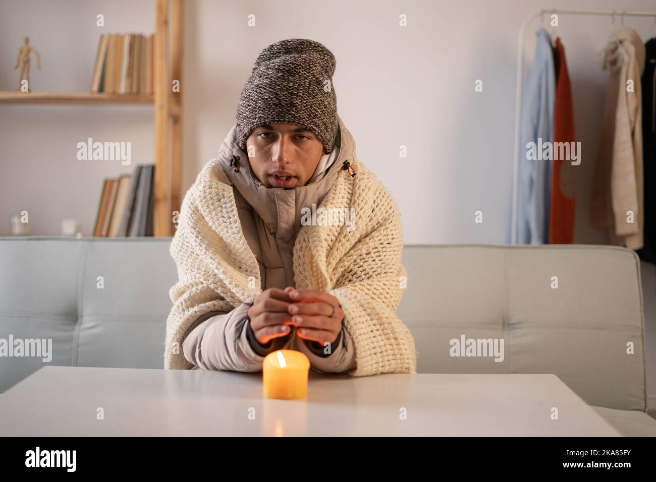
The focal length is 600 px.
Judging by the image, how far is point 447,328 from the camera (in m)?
1.60

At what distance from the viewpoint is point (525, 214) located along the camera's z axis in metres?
2.36

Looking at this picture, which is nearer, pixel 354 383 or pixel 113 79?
pixel 354 383

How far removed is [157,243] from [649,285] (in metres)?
2.16

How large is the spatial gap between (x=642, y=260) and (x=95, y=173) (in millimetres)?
2361

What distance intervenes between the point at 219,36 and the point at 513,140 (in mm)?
1361

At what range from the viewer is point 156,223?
93.4 inches

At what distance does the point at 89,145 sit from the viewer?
8.59 feet

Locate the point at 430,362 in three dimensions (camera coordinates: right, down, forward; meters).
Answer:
(0.27, 0.32, 1.59)

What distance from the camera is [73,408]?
75cm

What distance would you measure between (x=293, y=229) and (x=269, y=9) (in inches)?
67.9

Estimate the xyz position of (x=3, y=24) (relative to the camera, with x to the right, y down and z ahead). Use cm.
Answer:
(-140, -94, 258)

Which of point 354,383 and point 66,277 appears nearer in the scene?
point 354,383

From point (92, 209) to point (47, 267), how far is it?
42.8 inches

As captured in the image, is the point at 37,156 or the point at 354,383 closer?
the point at 354,383

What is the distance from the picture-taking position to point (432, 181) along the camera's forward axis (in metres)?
2.64

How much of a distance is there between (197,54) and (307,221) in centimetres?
174

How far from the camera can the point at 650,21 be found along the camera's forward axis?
2.57m

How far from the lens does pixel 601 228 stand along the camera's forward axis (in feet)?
8.22

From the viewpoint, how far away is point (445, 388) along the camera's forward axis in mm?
875

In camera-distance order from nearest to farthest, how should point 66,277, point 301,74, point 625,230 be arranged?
point 301,74 < point 66,277 < point 625,230

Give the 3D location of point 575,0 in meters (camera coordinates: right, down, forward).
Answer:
(1.06, -1.03, 2.56)

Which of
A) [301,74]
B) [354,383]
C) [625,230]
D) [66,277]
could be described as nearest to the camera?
[354,383]
